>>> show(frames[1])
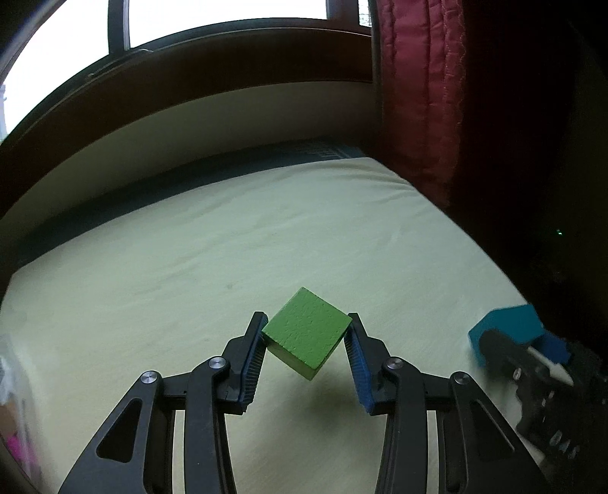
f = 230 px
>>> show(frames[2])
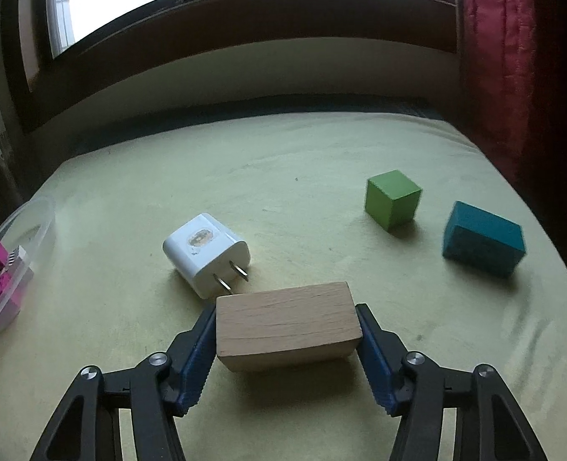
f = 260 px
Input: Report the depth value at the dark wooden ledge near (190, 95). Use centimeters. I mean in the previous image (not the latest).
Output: 27.6
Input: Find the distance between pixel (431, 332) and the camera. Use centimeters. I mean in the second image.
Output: 11.6
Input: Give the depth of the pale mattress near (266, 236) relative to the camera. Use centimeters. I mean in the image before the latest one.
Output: 21.9
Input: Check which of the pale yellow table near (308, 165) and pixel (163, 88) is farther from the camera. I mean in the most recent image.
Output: pixel (163, 88)
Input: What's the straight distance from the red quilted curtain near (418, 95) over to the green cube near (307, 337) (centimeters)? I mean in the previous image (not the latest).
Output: 34.5
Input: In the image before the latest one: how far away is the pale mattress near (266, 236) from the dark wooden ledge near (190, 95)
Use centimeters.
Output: 28.6
